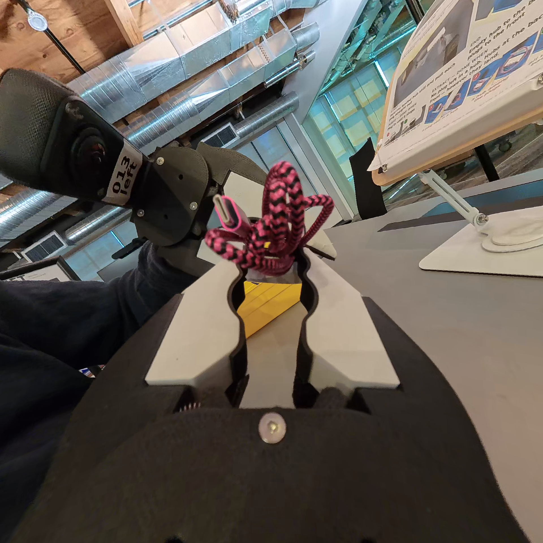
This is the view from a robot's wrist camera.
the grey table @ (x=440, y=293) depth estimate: 30.8 centimeters
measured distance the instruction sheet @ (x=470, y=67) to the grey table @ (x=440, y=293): 27.0 centimeters
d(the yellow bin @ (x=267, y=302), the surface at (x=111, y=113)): 308.7 centimeters
